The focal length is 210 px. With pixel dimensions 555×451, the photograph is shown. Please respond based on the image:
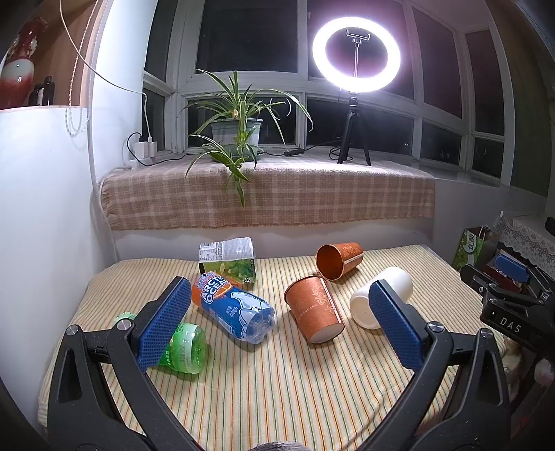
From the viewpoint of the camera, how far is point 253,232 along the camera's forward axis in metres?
0.49

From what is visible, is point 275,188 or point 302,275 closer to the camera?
point 302,275

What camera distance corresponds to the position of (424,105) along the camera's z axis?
1.13 metres

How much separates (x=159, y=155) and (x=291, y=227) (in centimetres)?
80.3

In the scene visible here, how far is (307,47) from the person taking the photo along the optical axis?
921mm

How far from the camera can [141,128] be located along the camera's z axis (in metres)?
0.60

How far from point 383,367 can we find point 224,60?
1.37 metres

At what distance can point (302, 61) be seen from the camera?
37.69 inches

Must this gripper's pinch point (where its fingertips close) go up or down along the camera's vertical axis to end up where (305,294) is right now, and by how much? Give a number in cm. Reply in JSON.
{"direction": "down", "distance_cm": 6.6}

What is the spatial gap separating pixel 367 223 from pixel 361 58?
1.574 ft

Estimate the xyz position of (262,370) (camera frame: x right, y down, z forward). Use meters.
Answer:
(-0.020, 0.187, 0.217)

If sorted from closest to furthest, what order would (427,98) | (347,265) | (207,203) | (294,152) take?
1. (347,265)
2. (207,203)
3. (294,152)
4. (427,98)

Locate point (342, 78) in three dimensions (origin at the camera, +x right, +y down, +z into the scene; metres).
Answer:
(0.179, -0.396, 0.483)

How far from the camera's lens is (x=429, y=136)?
123.9 centimetres

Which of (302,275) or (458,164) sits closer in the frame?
(302,275)

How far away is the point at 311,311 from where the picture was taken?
0.839 feet

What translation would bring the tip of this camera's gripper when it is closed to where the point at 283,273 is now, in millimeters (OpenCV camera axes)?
(10, 71, 287)

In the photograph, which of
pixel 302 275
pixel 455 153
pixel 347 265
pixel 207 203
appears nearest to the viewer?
pixel 347 265

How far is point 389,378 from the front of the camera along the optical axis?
0.19m

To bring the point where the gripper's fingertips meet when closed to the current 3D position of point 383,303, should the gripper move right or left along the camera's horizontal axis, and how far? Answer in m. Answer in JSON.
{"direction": "right", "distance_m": 0.050}

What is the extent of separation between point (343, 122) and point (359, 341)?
1.22 m

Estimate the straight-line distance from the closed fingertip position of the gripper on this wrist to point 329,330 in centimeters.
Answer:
16.5

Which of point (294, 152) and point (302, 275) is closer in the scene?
point (302, 275)

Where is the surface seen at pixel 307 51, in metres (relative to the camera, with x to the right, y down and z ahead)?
(0.165, -0.961, 0.933)

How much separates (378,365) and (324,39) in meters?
0.76

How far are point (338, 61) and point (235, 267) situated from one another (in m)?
0.60

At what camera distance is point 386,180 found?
0.48 metres
